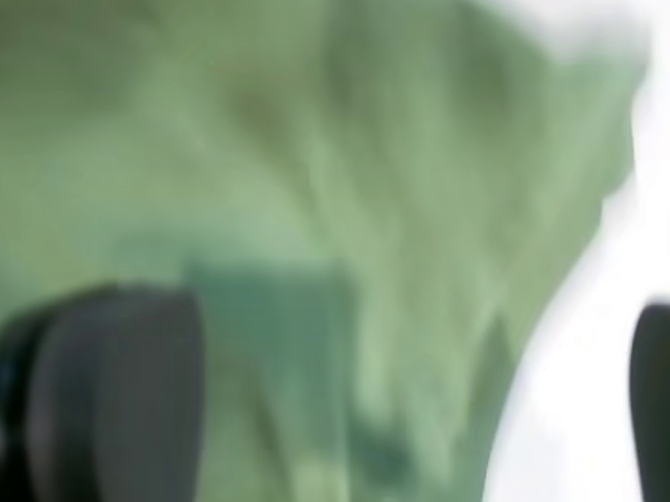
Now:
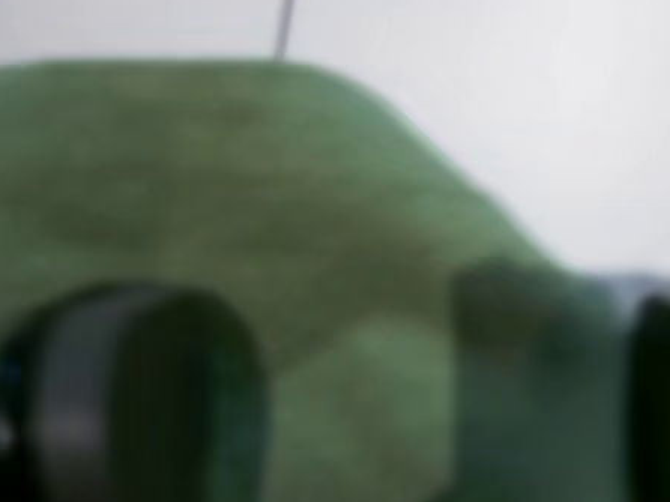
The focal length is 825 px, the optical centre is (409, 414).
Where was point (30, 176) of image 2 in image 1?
out of view
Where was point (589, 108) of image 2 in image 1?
out of view
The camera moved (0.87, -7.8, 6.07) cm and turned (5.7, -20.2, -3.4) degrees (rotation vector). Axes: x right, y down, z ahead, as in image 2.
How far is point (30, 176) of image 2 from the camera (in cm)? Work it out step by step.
Match in image 1: out of view, so can't triangulate
Depth: about 11.6 cm
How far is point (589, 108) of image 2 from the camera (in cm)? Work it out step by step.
Match in image 1: out of view, so can't triangulate
Depth: about 12.0 cm
